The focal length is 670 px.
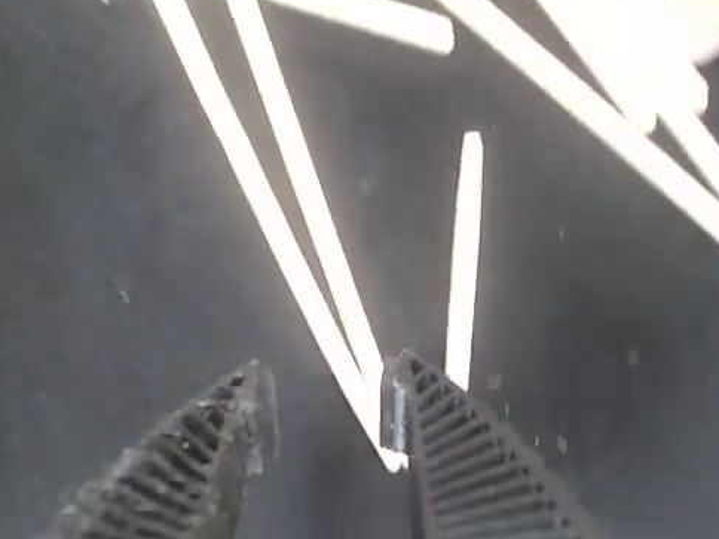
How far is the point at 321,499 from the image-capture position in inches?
7.07

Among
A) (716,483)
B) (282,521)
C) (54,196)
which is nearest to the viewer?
(54,196)

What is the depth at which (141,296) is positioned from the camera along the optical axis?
155mm

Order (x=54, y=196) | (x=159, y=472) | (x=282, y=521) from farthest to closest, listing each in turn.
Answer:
(x=282, y=521) > (x=54, y=196) > (x=159, y=472)

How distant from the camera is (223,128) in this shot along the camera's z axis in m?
0.152

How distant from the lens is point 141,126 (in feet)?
0.483

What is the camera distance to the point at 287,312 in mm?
166

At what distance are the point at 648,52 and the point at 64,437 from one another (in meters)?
0.174

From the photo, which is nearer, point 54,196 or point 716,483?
point 54,196

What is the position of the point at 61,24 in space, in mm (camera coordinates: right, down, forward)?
(-62, -51, 138)

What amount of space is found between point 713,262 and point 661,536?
0.087 meters

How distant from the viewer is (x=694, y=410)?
0.678 ft

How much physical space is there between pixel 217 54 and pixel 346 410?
93 mm

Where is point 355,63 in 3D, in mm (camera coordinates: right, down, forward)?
(-1, -48, 157)

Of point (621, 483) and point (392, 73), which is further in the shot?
point (621, 483)

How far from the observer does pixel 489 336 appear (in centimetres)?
18.3

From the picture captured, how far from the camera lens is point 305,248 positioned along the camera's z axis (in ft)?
0.537

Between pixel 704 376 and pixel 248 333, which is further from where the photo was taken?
pixel 704 376

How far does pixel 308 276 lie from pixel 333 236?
0.012 metres

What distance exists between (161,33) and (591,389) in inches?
5.79

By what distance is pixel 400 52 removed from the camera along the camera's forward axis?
0.160m

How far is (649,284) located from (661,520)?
7.7 centimetres

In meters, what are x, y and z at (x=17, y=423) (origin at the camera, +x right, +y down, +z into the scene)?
(-0.080, 0.036, 0.154)
